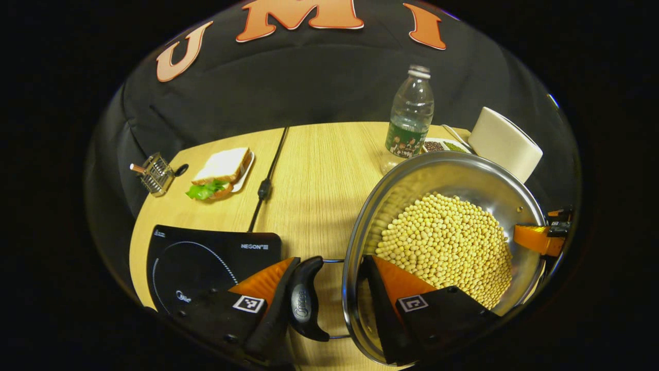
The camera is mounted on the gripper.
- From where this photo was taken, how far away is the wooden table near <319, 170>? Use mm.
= 298
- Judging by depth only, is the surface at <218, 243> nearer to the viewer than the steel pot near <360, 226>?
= No.
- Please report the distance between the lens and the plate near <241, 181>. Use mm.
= 271
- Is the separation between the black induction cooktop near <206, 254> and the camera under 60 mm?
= No.
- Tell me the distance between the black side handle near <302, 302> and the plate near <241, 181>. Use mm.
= 260
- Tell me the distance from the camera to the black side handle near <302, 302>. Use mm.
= 82
